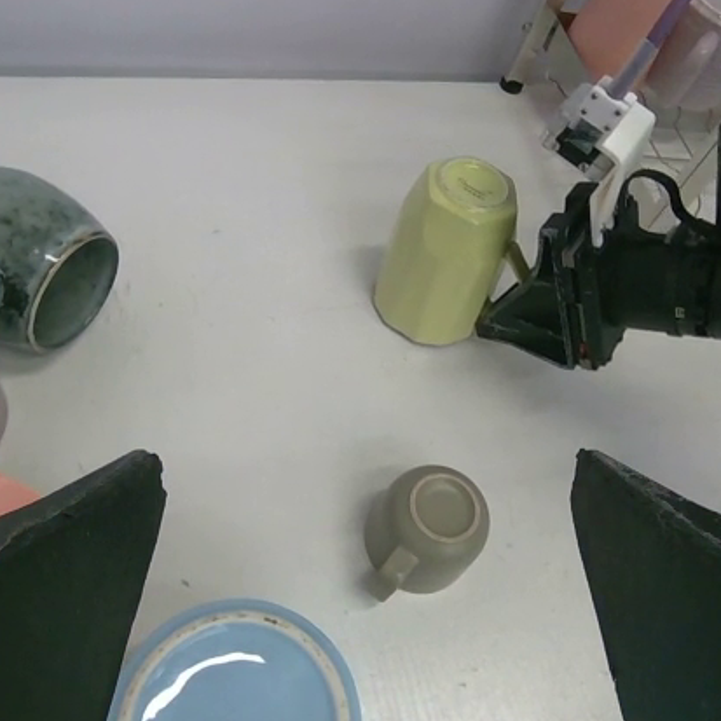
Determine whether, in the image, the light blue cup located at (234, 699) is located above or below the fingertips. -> below
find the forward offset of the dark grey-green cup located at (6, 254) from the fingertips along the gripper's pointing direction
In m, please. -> 0.190 meters
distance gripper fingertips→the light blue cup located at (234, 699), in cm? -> 17.2 centimeters
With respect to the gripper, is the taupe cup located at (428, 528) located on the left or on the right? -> right
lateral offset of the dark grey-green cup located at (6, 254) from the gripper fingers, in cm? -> left: 19.0 centimeters
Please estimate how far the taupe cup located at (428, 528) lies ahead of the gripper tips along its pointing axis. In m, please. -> 0.090 meters
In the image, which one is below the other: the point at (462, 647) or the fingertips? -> the point at (462, 647)
